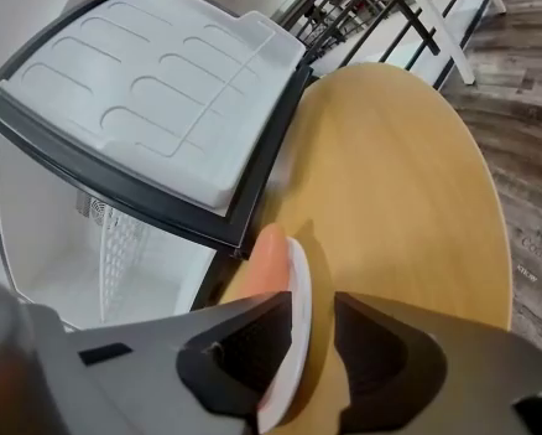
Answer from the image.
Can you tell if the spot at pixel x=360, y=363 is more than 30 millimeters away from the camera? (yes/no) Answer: yes
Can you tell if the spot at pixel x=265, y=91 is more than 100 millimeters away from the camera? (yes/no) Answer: yes
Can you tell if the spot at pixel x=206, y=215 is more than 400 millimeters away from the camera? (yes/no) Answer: no
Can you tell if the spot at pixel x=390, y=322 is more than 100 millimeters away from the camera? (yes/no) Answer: no
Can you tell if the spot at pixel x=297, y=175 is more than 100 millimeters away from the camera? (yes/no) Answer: yes
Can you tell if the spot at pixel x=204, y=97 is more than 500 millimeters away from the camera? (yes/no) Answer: no
